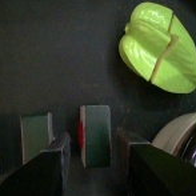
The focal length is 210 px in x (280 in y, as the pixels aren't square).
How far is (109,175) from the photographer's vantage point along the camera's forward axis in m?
0.206

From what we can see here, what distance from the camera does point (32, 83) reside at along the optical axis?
0.654 feet

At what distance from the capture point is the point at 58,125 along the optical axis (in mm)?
200

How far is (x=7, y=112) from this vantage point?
7.64 inches

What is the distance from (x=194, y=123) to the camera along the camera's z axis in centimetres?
15.6

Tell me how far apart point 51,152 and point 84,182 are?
10.1cm

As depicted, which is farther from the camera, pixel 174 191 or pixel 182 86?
pixel 182 86

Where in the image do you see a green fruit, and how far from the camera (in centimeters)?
(162,48), 17.8 centimeters

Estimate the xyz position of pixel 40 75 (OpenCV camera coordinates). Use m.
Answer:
(-0.056, -0.016, 0.201)

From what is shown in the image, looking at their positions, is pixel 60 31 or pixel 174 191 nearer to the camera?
pixel 174 191

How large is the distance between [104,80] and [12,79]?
0.089 m

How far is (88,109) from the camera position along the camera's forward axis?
17.3 centimetres

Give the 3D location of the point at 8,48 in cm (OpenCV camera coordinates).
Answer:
(-8.6, -3.6, 19.9)

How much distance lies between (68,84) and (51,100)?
2.0 centimetres

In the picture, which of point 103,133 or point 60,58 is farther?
point 60,58

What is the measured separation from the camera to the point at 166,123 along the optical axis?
0.710 ft

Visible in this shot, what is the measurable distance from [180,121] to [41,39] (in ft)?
0.458

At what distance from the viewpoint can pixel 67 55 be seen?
20.6cm
